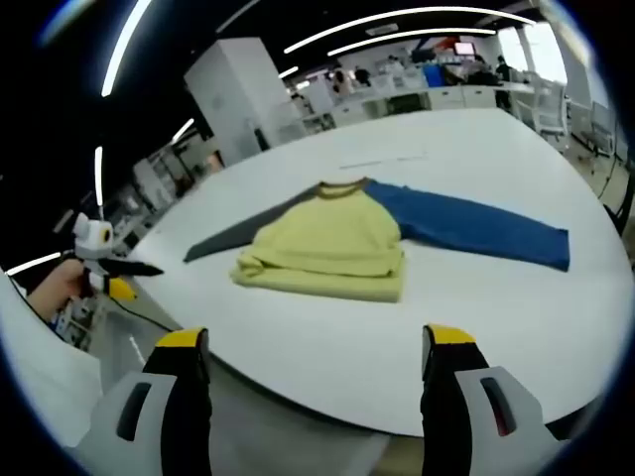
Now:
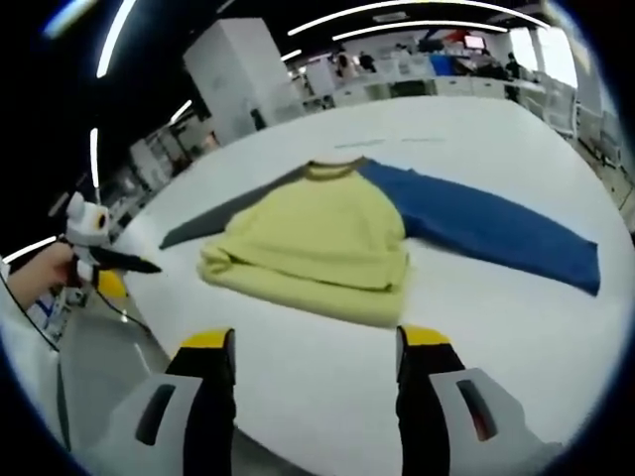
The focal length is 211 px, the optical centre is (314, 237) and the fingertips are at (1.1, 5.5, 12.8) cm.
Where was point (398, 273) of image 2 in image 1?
[396, 263]
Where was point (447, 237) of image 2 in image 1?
[435, 237]
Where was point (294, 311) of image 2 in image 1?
[319, 298]
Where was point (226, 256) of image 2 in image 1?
[259, 262]
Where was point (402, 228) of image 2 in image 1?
[398, 232]
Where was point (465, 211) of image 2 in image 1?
[449, 216]
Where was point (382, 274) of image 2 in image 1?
[384, 265]
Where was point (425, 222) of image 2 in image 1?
[416, 227]
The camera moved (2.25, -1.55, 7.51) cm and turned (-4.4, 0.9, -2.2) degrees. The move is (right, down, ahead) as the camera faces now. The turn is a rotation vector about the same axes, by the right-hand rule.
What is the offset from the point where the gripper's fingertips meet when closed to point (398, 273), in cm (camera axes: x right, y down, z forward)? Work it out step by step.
Same point in image 1: (396, 263)
Lens distortion: small
Corrected for the turn = (396, 263) rotated by (4.4, -0.9, 2.2) degrees = (391, 250)
Disparity in y = 250 − 273 = -23 px
Pixels from centre = 250 − 237 = 13 px
Depth = (focal length × move down − pixels from centre × move ahead) ÷ disparity = (211 × (-1.55) − 13 × 7.51) ÷ (-23) = (-327.05 − 97.63) ÷ (-23) = -424.68 ÷ (-23) = 18.5 cm
Right of the camera ≈ 7.9 cm
Down from the camera ≈ 3.4 cm
From the fingertips = (right, down, depth) − fingertips = (7.9, 3.4, 18.5) − (1.1, 5.5, 12.8) = (6.8, -2.1, 5.7) cm
If I closed now, would that point be between the fingertips? no
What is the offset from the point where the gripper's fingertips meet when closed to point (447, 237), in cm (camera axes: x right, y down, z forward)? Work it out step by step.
Same point in image 1: (435, 237)
Lens distortion: too large to triangulate
Depth by eye ≈ 19.6 cm
Right of the camera ≈ 14.5 cm
Down from the camera ≈ 0.0 cm
From the fingertips = (right, down, depth) − fingertips = (14.5, 0.0, 19.6) − (1.1, 5.5, 12.8) = (13.4, -5.5, 6.8) cm
If I closed now, would that point be between the fingertips? no
